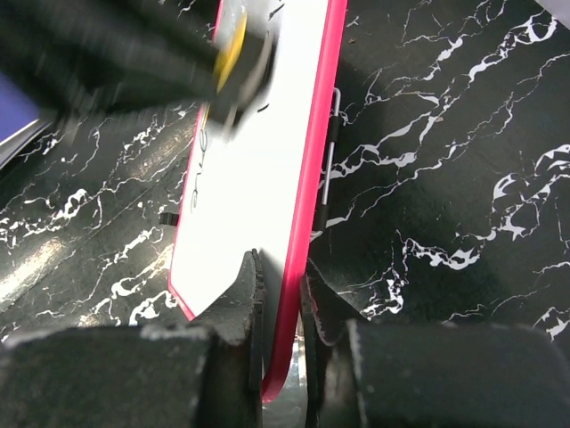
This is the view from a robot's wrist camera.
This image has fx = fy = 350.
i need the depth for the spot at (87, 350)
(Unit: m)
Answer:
0.033 meters
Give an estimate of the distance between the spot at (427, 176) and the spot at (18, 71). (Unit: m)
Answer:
0.309 meters
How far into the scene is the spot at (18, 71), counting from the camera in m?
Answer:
0.142 meters
